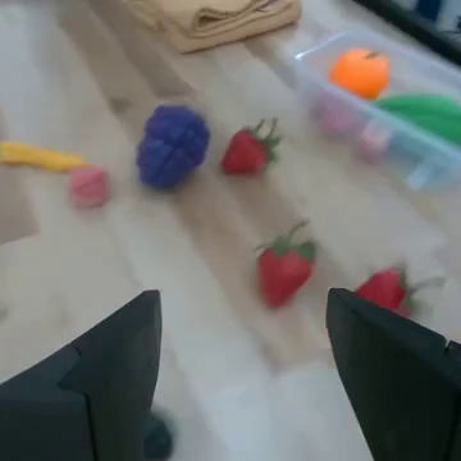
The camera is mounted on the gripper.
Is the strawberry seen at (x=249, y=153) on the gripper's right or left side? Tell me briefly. Right!
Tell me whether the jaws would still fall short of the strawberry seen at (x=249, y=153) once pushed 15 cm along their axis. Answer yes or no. yes
